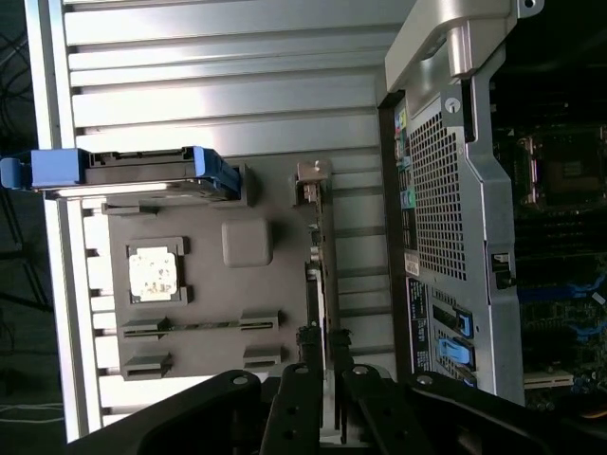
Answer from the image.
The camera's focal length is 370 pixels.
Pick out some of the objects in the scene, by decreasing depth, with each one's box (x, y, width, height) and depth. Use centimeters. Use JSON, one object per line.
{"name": "gray parts tray", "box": [108, 155, 207, 224], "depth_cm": 36.2}
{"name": "computer motherboard", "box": [493, 91, 114, 325], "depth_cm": 35.0}
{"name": "CPU processor", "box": [127, 238, 63, 68], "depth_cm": 34.3}
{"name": "silver computer case", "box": [386, 0, 157, 404], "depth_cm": 22.0}

